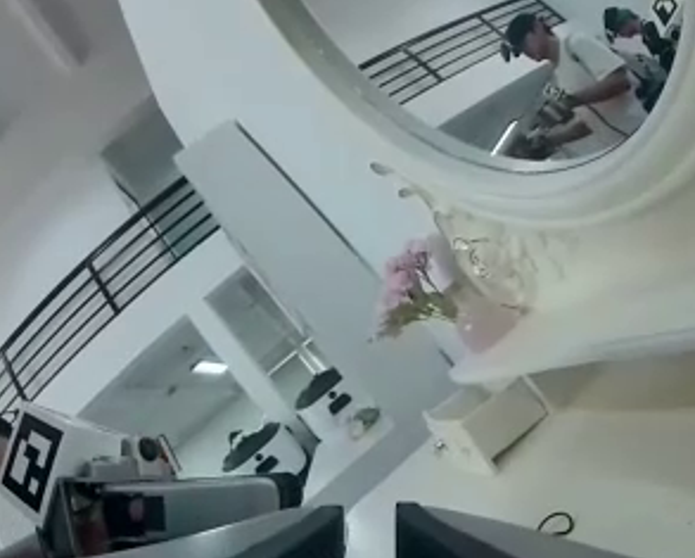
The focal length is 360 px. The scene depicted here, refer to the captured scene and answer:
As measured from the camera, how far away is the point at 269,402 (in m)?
2.994

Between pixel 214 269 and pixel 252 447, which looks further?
pixel 214 269

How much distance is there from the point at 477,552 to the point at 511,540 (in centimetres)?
1.1

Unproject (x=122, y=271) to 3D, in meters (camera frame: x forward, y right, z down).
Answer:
(3.437, -2.340, -0.123)

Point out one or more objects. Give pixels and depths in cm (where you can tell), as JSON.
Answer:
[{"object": "drawer", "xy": [492, 421], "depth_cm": 36.3}, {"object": "curler", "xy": [553, 528]}]

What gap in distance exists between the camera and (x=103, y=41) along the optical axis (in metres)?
3.744

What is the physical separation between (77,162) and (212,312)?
2607mm

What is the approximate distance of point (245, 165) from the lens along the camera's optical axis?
1.189m

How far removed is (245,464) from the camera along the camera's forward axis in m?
2.170

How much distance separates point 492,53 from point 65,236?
180.19 inches

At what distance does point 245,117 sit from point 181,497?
1.163m

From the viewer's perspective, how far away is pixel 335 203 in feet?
3.271

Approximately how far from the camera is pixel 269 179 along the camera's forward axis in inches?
46.21

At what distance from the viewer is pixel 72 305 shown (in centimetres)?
335.4

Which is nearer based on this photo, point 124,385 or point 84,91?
point 124,385

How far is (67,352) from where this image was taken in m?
3.211

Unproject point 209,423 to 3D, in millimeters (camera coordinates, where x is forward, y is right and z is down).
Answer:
(3708, -1572, 1601)

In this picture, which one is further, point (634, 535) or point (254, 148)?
point (254, 148)
